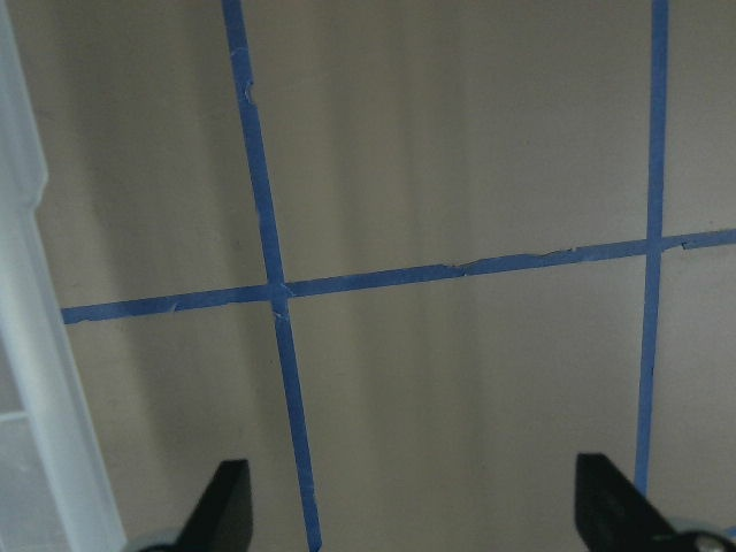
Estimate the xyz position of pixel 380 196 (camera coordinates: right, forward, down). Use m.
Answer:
(0.006, 0.316, -0.047)

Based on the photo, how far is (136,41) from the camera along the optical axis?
11.09 inches

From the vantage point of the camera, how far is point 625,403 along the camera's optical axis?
372mm

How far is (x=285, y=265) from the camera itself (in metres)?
0.322

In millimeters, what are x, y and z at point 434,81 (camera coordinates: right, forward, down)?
(36, 301, -110)

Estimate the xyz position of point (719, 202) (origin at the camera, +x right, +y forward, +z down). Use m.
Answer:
(0.221, 0.338, -0.046)

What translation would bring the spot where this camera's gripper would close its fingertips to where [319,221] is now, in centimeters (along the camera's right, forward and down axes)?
(-4.2, 15.7, -9.0)

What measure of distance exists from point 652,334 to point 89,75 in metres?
0.377

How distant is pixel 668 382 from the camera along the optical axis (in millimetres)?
371

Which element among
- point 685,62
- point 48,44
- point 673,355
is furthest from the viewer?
point 673,355

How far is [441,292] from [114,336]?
0.202 metres

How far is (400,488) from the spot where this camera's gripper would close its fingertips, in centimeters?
23.2

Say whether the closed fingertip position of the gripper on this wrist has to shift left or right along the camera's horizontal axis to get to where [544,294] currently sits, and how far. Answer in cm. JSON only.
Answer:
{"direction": "right", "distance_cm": 10.0}

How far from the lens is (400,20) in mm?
291

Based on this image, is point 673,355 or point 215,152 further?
point 673,355

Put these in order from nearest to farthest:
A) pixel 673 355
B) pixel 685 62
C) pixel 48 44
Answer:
pixel 48 44
pixel 685 62
pixel 673 355

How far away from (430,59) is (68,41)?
193 millimetres

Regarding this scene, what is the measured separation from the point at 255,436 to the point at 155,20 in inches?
9.96

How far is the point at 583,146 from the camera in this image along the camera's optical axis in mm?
320

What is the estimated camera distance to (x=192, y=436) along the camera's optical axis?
0.347 metres

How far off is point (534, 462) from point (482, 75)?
0.262m

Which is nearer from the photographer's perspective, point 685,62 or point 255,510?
point 685,62

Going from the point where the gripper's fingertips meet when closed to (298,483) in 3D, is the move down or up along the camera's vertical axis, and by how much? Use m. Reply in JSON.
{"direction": "down", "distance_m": 0.084}

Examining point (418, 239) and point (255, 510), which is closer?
point (418, 239)

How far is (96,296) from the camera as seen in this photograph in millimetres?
316

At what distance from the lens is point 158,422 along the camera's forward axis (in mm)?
342

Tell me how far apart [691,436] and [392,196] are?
0.925ft
